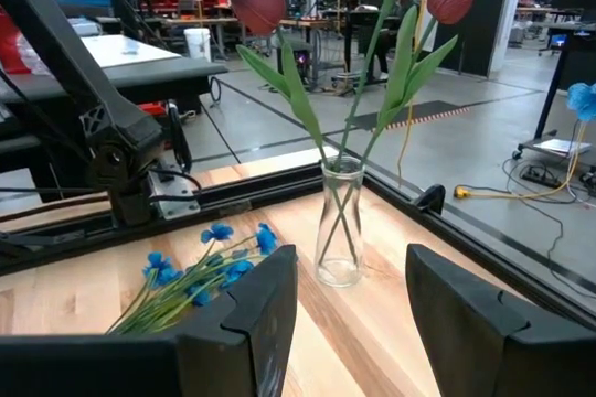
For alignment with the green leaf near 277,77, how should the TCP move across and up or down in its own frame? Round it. To line the gripper up with the green leaf near 277,77 in its own frame, it should move 5 cm left and 4 cm up.
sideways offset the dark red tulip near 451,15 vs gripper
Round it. It's 9 cm right.
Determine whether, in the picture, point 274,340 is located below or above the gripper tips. In the picture, point 274,340 is below the gripper tips.
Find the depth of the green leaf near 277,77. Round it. I'd estimate 32 cm.
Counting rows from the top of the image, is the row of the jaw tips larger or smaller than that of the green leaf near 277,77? The row number is larger for the jaw tips.
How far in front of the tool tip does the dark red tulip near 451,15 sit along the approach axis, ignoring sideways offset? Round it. 20 cm from the fingertips.
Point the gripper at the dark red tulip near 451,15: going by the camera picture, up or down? Shift up, then it points at the dark red tulip near 451,15.
